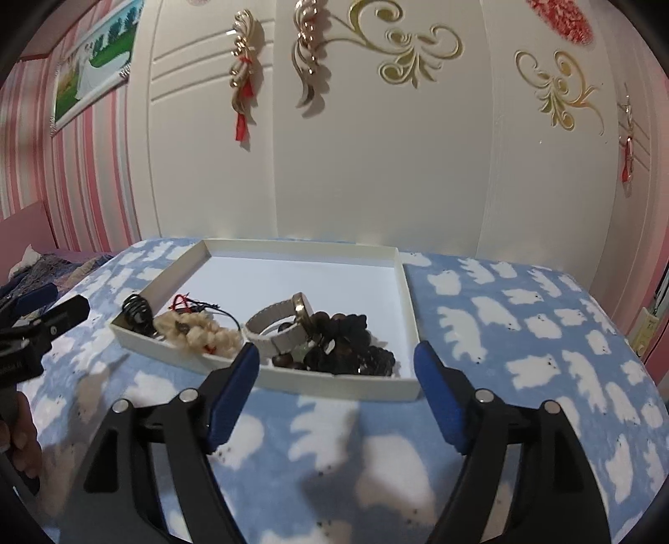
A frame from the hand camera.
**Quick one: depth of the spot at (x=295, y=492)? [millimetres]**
123

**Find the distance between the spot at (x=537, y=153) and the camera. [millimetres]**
348

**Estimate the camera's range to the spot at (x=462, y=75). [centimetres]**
31.3

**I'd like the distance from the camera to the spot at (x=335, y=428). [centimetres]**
17.2

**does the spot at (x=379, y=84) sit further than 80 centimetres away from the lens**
No.

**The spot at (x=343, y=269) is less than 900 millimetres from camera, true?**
Yes.

